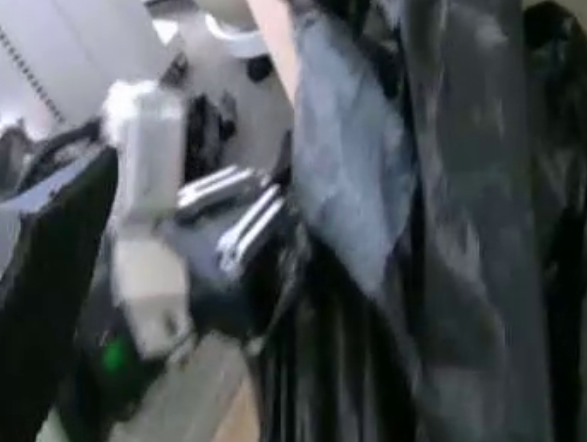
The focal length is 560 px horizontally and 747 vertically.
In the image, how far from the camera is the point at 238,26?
46.44 inches

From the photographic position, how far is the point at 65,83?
3.820 feet

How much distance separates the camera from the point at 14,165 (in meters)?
1.04

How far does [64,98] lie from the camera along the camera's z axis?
3.830ft

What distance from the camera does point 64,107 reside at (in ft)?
3.85

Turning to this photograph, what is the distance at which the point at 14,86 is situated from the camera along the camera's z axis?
44.56 inches

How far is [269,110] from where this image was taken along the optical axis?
1.17 m

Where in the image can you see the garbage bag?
[432,259]
